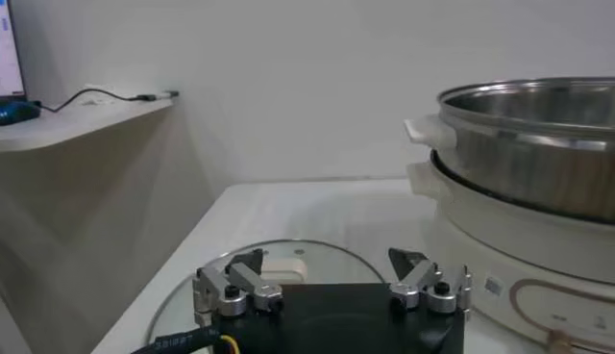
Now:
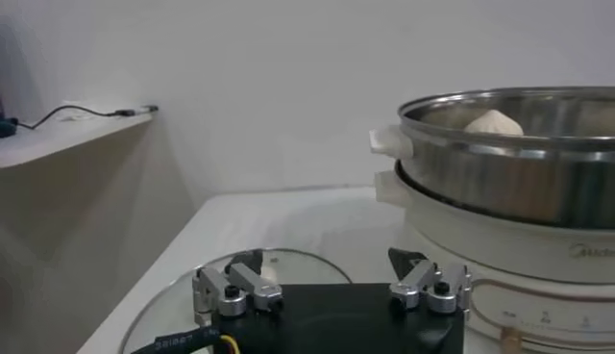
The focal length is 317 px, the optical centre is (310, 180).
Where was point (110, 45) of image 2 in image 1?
[131, 28]
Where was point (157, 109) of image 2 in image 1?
[178, 94]
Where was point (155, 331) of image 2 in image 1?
[179, 322]
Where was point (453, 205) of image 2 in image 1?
[501, 199]
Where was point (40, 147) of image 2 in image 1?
[64, 130]
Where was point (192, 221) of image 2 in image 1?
[212, 209]
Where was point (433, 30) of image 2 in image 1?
[467, 16]
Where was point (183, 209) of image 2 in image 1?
[200, 196]
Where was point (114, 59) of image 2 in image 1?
[135, 42]
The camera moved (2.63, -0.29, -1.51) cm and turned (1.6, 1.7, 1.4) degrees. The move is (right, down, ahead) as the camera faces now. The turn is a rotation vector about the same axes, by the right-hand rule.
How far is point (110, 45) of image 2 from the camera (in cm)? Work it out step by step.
Match in image 1: (131, 28)
Lens distortion: small
Corrected for the turn = (131, 28) rotated by (-1.6, -1.7, -1.4) degrees = (117, 41)
Shift in x = 117 - 110 = 7 px, too small to triangulate
Estimated depth ≈ 67.3 cm
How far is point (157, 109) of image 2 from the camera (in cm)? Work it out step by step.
Match in image 1: (178, 94)
Lens distortion: small
Corrected for the turn = (178, 94) rotated by (-1.6, -1.7, -1.4) degrees = (166, 106)
Shift in x = 166 - 157 = 9 px, too small to triangulate
Estimated depth ≈ 70.9 cm
